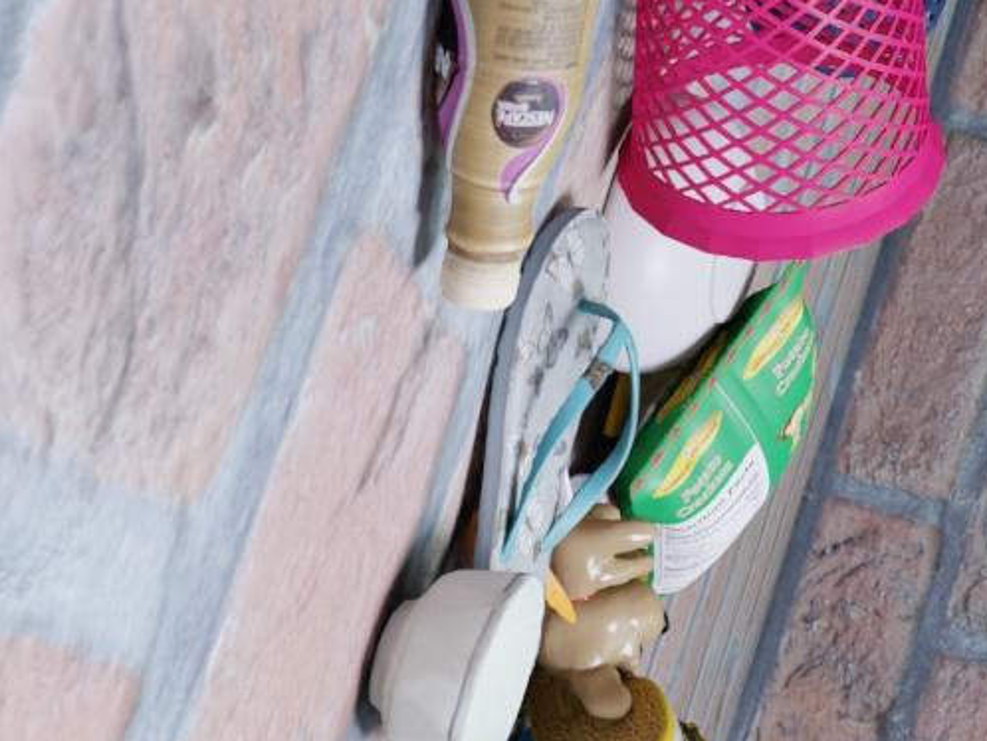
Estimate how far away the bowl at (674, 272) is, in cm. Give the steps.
Opposite edges: (605, 207), (747, 290)
Real size parallel to the image plane ≈ 10.3 cm
Apparent size = sqrt((747 - 605)^2 + (290 - 207)^2) = 164 px
Focal length ≈ 1820 px
Distance from the camera = focal length * real size / apparent size = 1820 * 10.3 / 164 = 114.3 cm
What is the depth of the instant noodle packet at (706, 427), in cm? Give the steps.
Opposite edges: (806, 263), (622, 508)
Real size parallel to the image plane ≈ 20.7 cm
Apparent size = sqrt((806 - 622)^2 + (508 - 263)^2) = 306 px
Distance from the camera = focal length * real size / apparent size = 1820 * 20.7 / 306 = 123.1 cm
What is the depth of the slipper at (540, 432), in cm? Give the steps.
Opposite edges: (593, 208), (545, 607)
Real size parallel to the image plane ≈ 21.2 cm
Apparent size = sqrt((593 - 545)^2 + (607 - 208)^2) = 402 px
Distance from the camera = focal length * real size / apparent size = 1820 * 21.2 / 402 = 96.0 cm
